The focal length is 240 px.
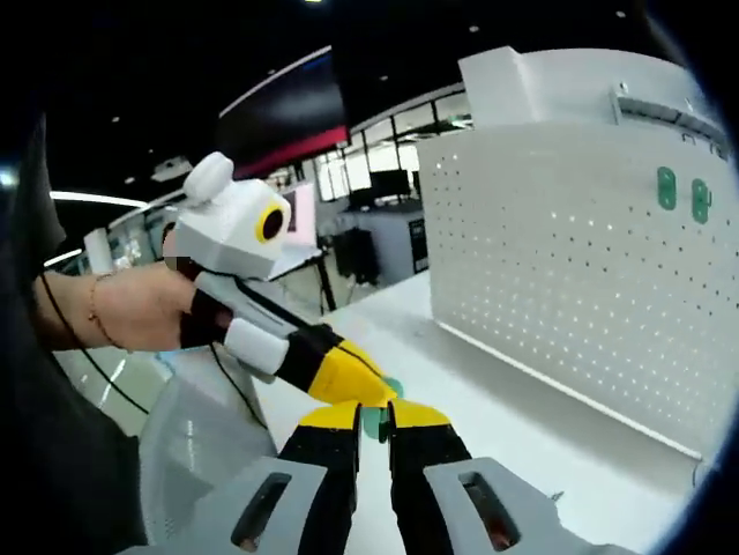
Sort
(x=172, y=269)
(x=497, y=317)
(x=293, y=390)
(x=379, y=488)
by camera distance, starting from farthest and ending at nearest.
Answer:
1. (x=293, y=390)
2. (x=497, y=317)
3. (x=379, y=488)
4. (x=172, y=269)

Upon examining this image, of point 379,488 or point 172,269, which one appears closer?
point 172,269

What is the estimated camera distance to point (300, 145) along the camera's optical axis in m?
0.600

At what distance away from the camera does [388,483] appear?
0.728ft

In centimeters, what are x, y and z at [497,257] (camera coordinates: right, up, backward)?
(18.4, 4.3, -33.2)

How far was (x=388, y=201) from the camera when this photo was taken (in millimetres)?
2911

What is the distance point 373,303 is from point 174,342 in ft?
1.752

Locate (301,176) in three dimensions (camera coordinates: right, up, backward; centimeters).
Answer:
(-26.1, 39.9, -79.9)

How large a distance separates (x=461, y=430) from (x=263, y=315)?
0.294m

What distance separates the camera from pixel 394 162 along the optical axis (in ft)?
14.364

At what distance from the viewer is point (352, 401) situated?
10.1 cm

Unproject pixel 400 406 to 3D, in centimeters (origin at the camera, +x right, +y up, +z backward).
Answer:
(1.1, -5.1, -9.5)

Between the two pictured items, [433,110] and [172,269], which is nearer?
[172,269]

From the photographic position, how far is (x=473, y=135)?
0.279 metres

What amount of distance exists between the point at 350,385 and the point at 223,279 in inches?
3.87

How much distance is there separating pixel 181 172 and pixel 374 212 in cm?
440.6

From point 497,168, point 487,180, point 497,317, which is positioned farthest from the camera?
point 497,317

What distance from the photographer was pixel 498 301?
1.171 feet

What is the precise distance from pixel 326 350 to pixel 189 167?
5.750 metres

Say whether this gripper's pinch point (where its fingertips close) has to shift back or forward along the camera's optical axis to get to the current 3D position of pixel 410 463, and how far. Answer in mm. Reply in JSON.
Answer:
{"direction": "back", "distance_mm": 69}

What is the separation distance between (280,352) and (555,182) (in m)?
0.320

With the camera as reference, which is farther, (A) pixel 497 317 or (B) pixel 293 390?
(B) pixel 293 390

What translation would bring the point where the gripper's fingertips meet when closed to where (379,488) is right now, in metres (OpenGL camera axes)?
(-0.005, -0.184, -0.090)

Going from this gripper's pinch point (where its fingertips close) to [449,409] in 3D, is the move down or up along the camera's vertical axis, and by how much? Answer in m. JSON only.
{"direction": "down", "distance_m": 0.124}

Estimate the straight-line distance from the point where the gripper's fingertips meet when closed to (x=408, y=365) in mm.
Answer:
305

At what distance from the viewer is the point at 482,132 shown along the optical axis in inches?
10.48

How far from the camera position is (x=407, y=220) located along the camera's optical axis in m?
2.172
